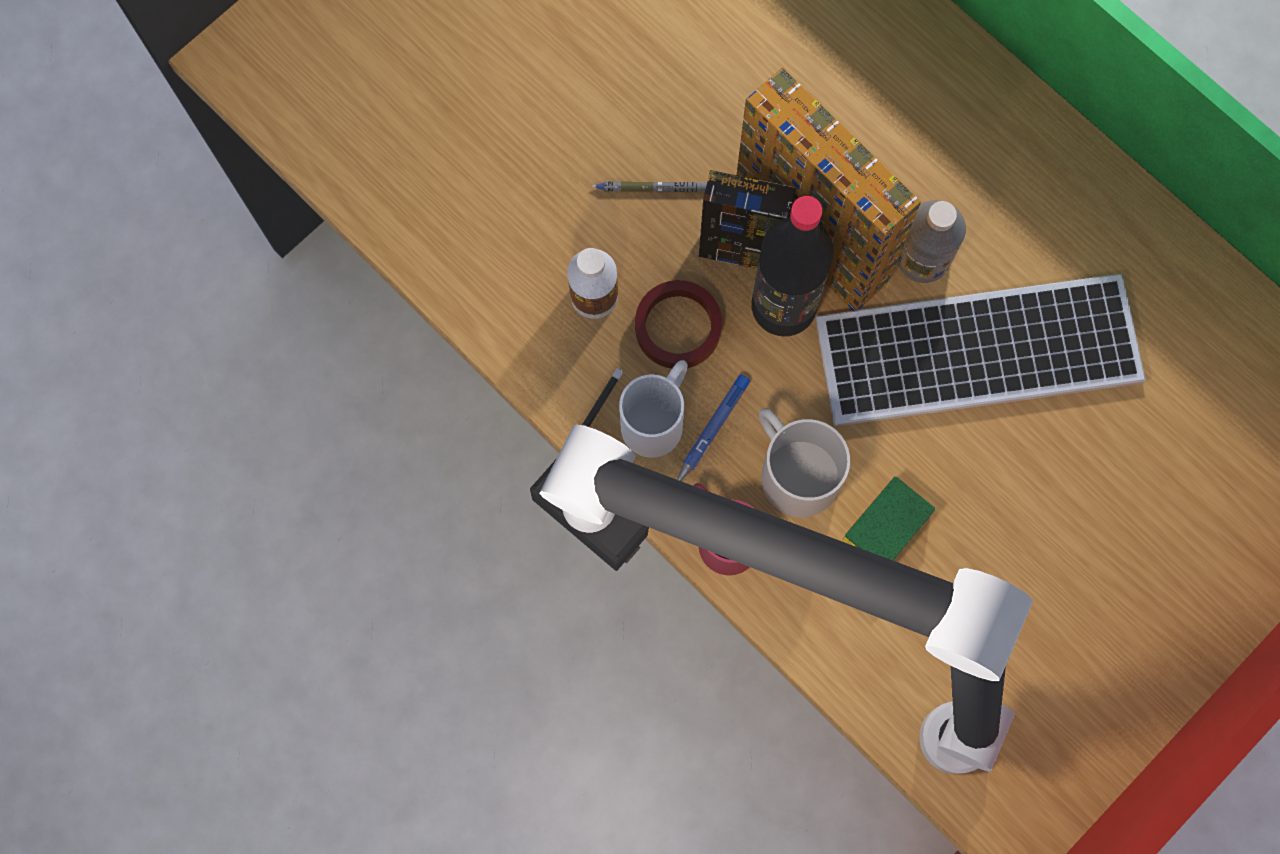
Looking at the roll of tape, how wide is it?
About 0.10 metres
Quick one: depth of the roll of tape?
About 1.95 metres
